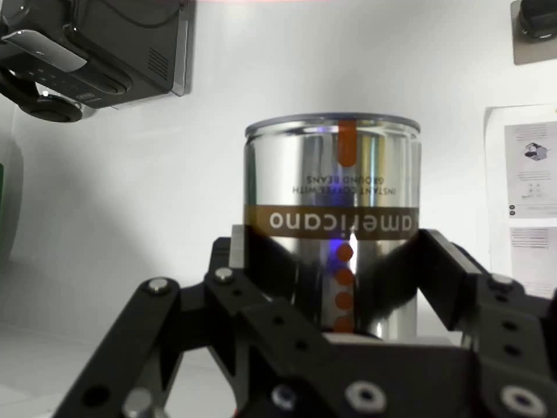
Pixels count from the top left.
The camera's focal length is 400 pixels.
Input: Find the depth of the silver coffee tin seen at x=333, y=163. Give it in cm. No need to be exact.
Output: The estimated depth of the silver coffee tin seen at x=333, y=163 from the camera is 14 cm.
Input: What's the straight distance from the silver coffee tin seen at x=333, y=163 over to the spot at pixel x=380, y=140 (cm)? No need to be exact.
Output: Measured point to point, the silver coffee tin seen at x=333, y=163 and the spot at pixel x=380, y=140 are 2 cm apart.
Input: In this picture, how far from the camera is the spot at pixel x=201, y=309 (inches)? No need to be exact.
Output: The spot at pixel x=201, y=309 lies at roughly 5 in from the camera.
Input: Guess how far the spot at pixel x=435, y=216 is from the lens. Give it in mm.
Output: The spot at pixel x=435, y=216 is at a depth of 525 mm.
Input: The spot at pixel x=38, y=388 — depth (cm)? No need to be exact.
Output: The spot at pixel x=38, y=388 is at a depth of 39 cm.
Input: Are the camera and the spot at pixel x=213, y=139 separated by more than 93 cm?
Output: No
